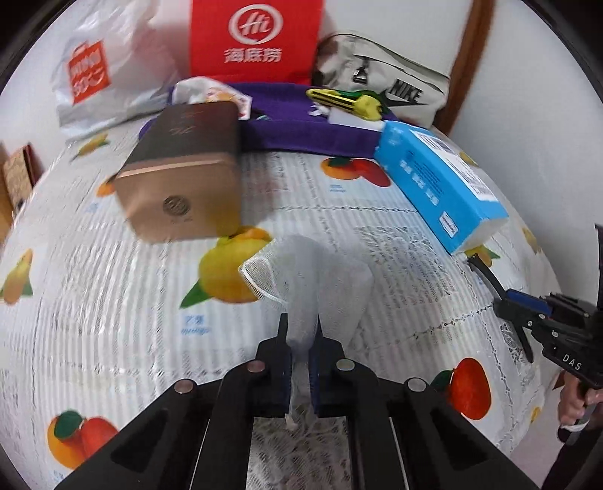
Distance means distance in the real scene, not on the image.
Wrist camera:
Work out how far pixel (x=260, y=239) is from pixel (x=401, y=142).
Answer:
180 mm.
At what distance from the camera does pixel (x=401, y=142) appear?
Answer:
204 mm.
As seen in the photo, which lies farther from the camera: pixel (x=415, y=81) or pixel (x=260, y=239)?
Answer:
Pixel (x=415, y=81).
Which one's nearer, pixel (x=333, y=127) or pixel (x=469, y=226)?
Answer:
Pixel (x=469, y=226).
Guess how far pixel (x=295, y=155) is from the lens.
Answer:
234 mm.
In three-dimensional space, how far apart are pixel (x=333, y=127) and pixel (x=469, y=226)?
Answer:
172 mm.
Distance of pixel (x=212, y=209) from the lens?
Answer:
136 mm.
